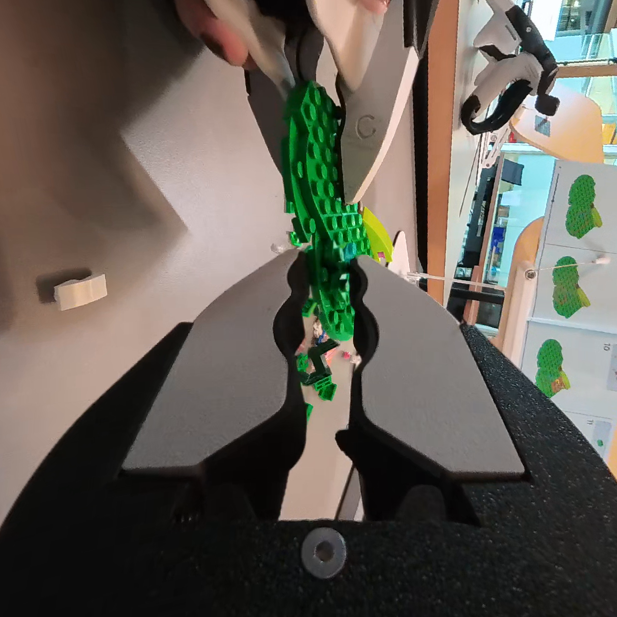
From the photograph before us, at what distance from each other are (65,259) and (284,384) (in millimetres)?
95

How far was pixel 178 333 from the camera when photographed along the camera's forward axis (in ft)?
0.30

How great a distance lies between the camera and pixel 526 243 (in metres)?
0.44

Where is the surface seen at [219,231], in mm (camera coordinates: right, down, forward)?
(-44, -39, 192)

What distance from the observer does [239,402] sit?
0.08 m

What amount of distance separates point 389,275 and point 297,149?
1.88 inches

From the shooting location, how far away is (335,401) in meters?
0.40

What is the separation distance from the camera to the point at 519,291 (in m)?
0.43

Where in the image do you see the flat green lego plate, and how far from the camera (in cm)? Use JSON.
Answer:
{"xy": [318, 206], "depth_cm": 12.3}

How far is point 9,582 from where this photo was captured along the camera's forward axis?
54 millimetres

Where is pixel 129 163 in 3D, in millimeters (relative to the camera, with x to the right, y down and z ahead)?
(-65, -54, 141)

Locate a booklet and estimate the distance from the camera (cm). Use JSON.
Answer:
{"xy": [589, 275], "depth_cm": 42.7}

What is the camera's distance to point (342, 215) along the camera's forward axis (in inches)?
5.63

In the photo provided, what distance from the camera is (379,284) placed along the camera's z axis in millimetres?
107

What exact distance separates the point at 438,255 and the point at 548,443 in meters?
0.63

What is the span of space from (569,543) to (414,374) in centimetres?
3.6
